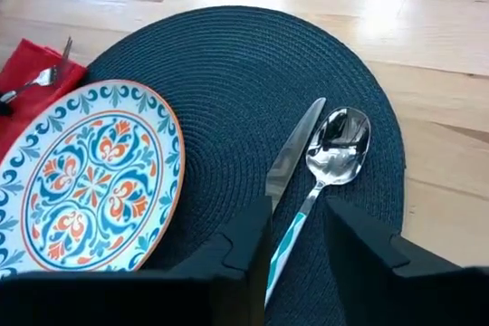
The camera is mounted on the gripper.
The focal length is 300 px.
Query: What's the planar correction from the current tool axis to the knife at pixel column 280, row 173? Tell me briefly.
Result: Shift 0.8cm to the left and 3.3cm down.
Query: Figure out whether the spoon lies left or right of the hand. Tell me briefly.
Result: Pretty sure it's right.
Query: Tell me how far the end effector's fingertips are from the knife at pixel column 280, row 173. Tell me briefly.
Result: It's 12.3cm.
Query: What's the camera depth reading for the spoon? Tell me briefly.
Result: I'd estimate 20.1cm.
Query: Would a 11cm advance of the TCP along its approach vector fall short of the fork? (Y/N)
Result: Y
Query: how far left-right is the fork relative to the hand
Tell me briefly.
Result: Something like 27.2cm to the left.
